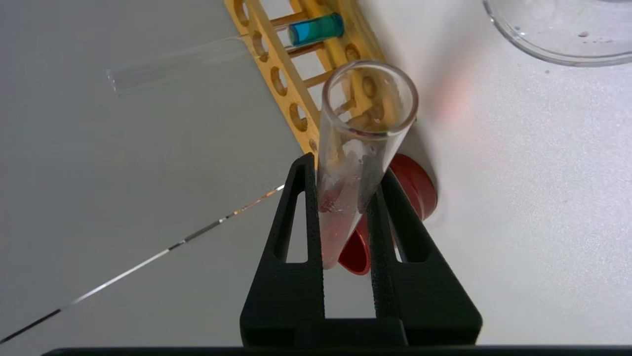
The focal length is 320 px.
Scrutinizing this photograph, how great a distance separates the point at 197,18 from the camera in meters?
0.424

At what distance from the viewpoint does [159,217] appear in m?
0.372

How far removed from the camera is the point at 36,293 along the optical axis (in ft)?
1.040

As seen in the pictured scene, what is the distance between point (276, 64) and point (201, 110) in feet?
0.722

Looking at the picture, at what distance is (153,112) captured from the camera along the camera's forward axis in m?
0.385

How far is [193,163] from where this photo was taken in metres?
0.396

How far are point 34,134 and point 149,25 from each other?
181 mm

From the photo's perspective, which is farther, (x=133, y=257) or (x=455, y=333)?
(x=133, y=257)

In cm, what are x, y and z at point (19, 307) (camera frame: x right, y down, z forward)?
(-28.9, 12.9, 31.1)

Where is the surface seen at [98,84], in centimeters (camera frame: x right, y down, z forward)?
(-24.8, -10.5, 36.5)

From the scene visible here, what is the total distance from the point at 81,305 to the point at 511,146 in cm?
42.0

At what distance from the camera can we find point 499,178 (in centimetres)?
21.9

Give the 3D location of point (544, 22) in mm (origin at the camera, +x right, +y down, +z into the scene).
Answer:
(102, -68, 139)

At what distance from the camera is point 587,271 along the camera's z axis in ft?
0.650

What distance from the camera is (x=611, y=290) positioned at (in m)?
0.192

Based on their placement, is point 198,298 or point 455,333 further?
point 198,298

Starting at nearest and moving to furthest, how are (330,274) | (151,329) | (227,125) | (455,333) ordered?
1. (455,333)
2. (151,329)
3. (227,125)
4. (330,274)

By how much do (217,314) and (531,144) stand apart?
0.365 m

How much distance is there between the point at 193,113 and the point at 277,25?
18.9cm

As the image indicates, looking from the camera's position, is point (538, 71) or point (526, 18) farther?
point (538, 71)

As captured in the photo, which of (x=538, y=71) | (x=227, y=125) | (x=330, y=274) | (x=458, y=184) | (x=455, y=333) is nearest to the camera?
(x=455, y=333)

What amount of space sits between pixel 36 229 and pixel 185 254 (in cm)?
14.8

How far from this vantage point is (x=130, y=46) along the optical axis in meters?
0.384
